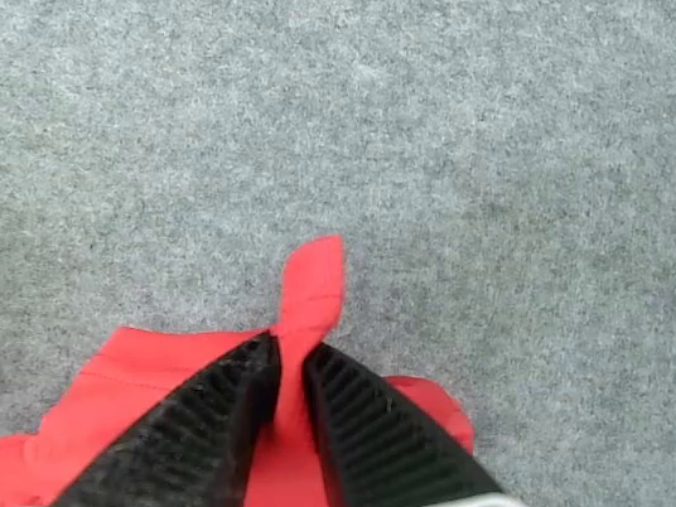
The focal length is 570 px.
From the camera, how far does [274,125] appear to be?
26.3cm

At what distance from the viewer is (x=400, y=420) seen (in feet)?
0.346

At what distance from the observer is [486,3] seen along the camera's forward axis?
274 millimetres

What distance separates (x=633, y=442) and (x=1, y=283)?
292 millimetres

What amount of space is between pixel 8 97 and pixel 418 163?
0.622 feet

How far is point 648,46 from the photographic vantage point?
0.912ft

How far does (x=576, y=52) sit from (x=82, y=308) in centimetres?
25.6

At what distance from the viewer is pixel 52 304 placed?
0.251m

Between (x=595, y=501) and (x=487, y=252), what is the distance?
0.396 feet

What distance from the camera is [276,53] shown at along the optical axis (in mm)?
265

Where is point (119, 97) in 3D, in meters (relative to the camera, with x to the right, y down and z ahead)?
(-0.100, -0.071, 0.260)

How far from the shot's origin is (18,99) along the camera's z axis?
257 mm

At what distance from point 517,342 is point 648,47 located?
153 mm

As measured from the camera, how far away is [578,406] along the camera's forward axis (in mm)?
263

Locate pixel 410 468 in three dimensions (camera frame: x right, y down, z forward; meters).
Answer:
(0.012, 0.034, 0.092)

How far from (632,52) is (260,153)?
0.596 feet

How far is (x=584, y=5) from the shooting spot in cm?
27.7

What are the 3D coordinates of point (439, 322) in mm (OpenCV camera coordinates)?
(46, 31, 261)
